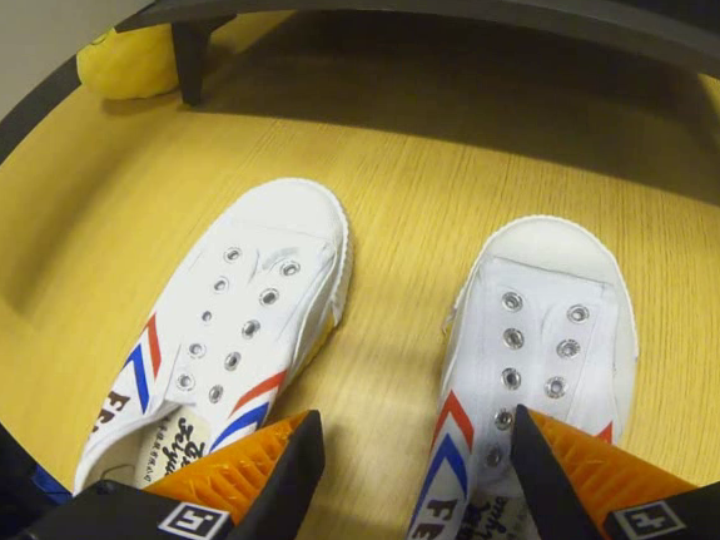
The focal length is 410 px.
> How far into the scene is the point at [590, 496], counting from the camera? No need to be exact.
7 cm
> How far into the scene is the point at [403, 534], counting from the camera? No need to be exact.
14 cm
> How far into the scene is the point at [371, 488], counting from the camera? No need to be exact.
15 cm
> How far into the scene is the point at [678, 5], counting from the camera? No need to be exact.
11 cm
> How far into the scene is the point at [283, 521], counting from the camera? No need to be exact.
10 cm
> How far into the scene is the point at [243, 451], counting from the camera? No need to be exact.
11 cm
